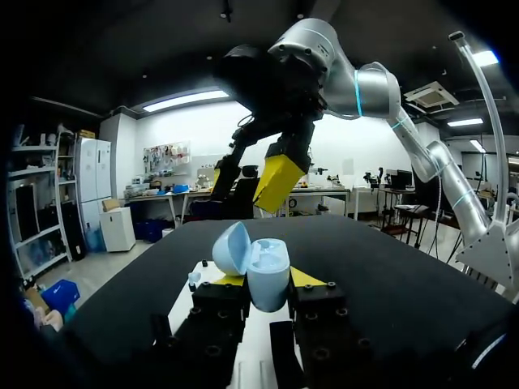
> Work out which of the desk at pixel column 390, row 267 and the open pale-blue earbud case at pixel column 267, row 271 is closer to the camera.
the open pale-blue earbud case
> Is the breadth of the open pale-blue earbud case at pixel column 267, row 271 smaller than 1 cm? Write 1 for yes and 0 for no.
0
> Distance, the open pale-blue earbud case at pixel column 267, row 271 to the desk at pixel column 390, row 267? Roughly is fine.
roughly 31 cm
